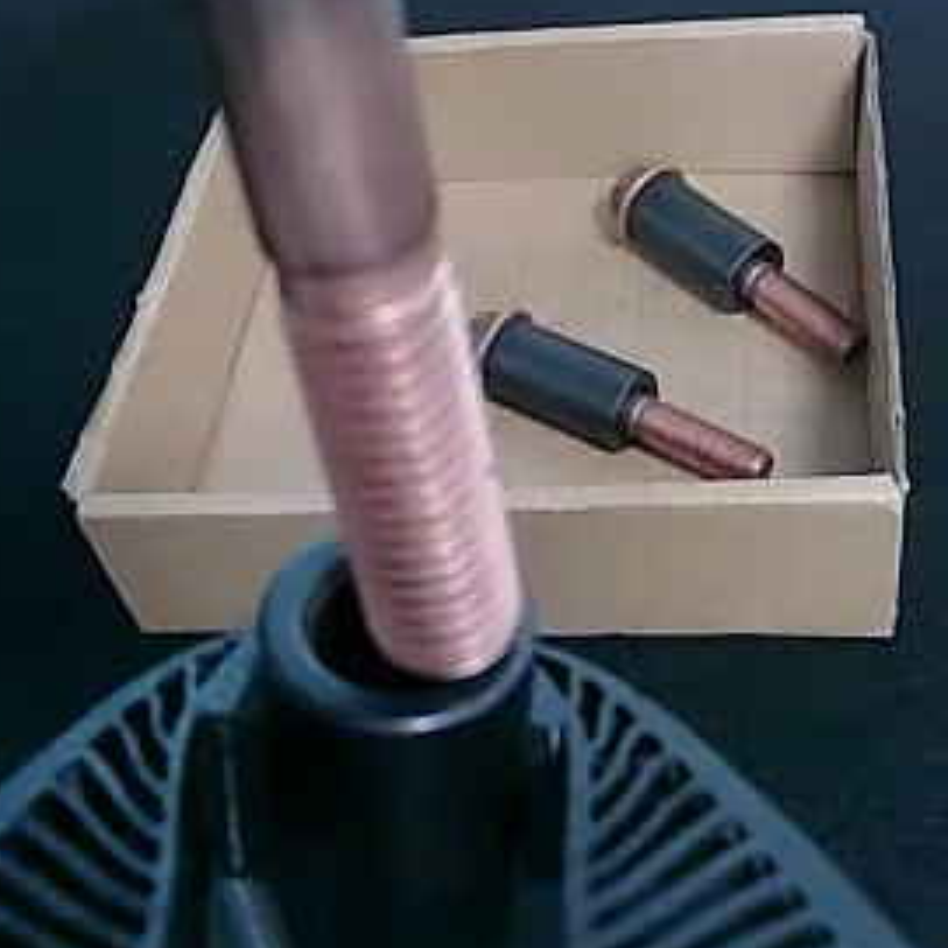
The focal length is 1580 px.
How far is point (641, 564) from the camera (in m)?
0.287
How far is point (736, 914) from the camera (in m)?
0.097
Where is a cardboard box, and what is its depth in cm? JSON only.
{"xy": [211, 414], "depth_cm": 36.0}
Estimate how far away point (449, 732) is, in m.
0.111
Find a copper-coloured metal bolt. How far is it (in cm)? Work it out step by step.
Location: (543, 376)
Edges: (600, 445), (635, 369)
Size in the image = sqrt((635 - 600)^2 + (445 - 369)^2) = 84 px
Physical size: about 1.7 cm
Distance from the camera = focal length * physical size / size in the image = 1580 * 1.7 / 84 = 32.0 cm
